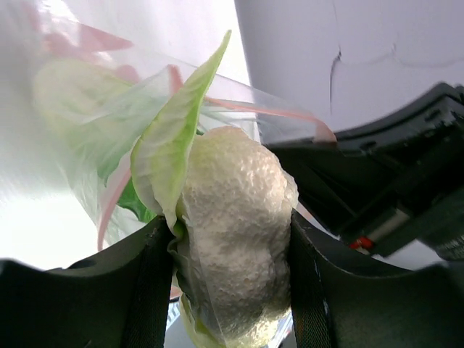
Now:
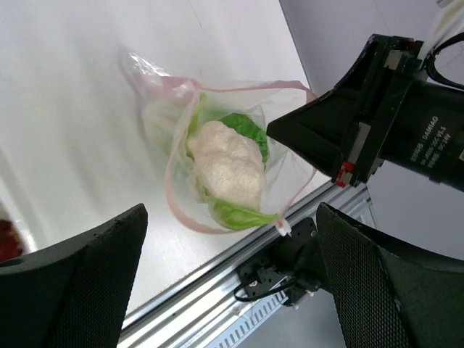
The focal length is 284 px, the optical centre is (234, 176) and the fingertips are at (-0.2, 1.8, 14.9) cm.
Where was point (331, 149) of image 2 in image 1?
[337, 203]
